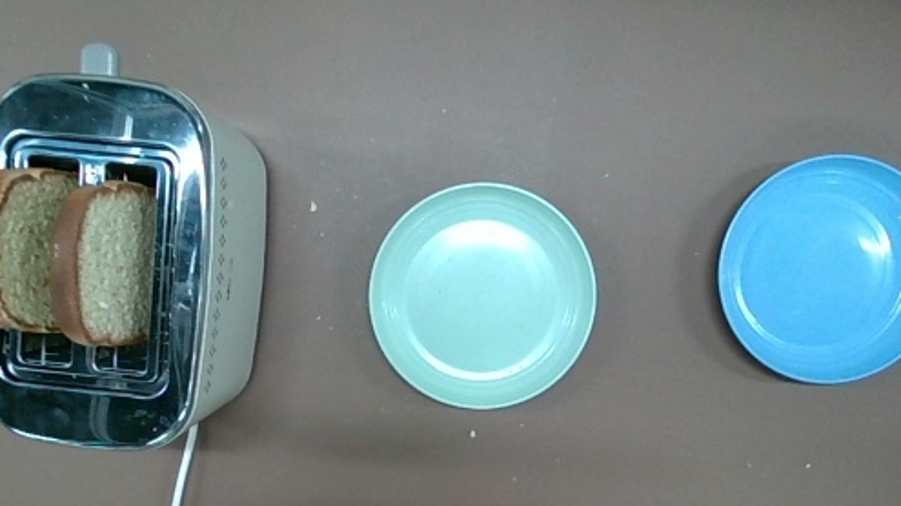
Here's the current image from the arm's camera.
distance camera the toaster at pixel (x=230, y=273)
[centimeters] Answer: 53.0 centimeters
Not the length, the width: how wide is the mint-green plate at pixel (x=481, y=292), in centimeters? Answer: 20.1 centimeters
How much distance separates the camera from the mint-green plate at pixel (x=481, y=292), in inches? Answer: 25.2 inches
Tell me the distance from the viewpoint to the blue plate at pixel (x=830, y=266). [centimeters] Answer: 62.3 centimeters
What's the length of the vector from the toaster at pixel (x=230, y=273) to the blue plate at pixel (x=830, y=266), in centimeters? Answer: 51.9 centimeters
